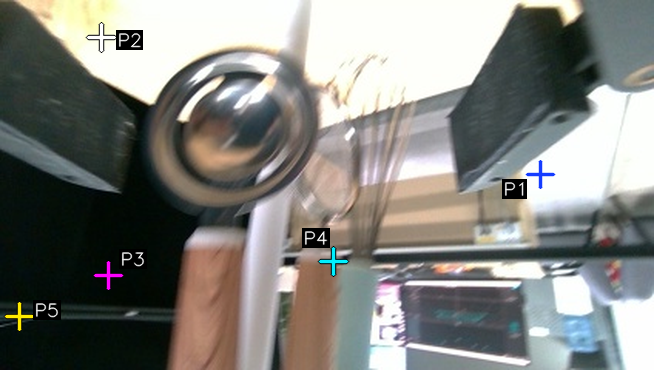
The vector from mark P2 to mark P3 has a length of 35 inches.
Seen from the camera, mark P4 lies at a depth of 7 inches.
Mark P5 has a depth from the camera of 34 inches.
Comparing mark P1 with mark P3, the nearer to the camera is mark P3.
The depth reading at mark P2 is 18 inches.
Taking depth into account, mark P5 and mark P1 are 107 inches apart.
